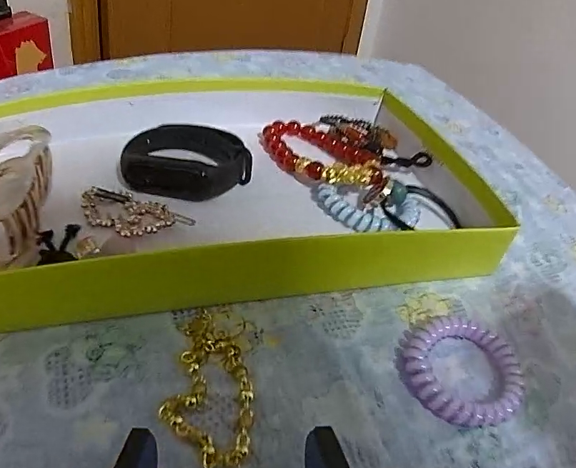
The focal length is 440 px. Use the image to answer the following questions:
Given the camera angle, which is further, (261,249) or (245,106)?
(245,106)

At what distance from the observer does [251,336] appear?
15.5 cm

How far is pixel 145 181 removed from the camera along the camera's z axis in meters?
0.202

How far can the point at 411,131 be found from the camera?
270mm

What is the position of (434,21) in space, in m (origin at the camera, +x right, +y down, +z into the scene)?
(0.471, -0.683, 1.221)

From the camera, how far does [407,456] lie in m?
0.129

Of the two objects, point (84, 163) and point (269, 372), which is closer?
point (269, 372)

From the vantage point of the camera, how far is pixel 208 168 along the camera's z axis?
19.8 centimetres

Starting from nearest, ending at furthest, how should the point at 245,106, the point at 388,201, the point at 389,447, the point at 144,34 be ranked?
the point at 389,447 → the point at 388,201 → the point at 245,106 → the point at 144,34

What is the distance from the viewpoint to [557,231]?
26.6 cm

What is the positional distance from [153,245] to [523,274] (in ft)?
0.627

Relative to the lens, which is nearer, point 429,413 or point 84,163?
point 429,413

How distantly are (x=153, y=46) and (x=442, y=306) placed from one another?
95.1 centimetres

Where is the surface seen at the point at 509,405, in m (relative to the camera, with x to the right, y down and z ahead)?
(0.088, 0.061, 0.145)

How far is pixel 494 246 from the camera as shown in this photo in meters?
0.192

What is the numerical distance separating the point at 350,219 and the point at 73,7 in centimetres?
85.9

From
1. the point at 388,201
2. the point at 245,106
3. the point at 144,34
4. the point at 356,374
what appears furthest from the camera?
the point at 144,34

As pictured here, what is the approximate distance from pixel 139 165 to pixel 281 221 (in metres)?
0.072

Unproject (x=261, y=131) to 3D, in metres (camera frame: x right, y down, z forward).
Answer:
(-0.016, -0.065, 0.273)

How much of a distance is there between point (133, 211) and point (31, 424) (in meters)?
0.106

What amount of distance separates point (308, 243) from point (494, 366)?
9.5 centimetres

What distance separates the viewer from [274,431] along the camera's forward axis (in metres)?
0.128

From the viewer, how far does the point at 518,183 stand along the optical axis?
0.304 metres
